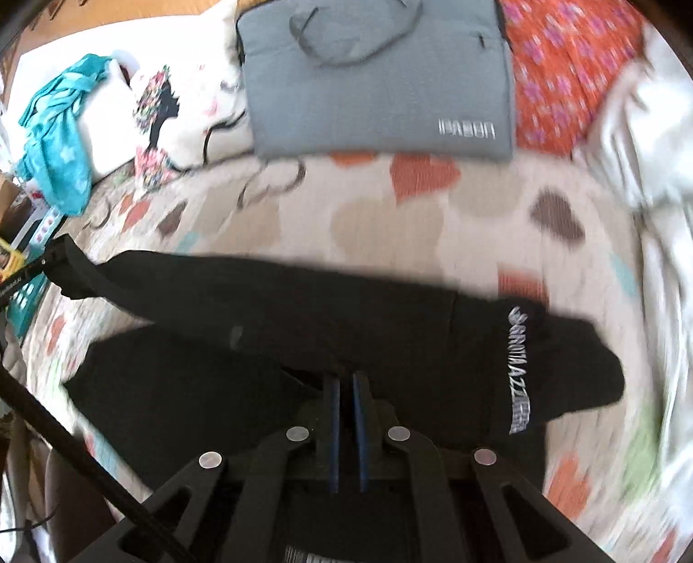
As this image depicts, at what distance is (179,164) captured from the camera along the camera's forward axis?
1.437ft

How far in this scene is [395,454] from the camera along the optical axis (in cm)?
6.8

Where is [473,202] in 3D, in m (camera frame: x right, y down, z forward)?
(0.131, -0.084, 0.263)

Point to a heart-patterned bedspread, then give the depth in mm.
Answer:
(389, 210), 278 mm

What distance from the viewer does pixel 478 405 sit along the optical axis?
141 millimetres

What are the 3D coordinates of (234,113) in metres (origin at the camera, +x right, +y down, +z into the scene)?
(-0.183, -0.286, 0.381)

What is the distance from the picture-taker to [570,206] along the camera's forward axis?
231 millimetres

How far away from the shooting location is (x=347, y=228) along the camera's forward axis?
275 mm

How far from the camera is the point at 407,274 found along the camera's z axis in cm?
23.2

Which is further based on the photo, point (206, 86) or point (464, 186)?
point (206, 86)

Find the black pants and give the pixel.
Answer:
(346, 310)

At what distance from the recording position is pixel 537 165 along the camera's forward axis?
28.1 centimetres

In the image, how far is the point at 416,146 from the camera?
1.049 ft

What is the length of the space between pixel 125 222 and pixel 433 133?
60.6 centimetres

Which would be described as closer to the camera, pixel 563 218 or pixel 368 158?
pixel 563 218

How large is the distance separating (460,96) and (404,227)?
0.650 feet

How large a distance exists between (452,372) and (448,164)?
255 mm

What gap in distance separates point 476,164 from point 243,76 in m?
0.37
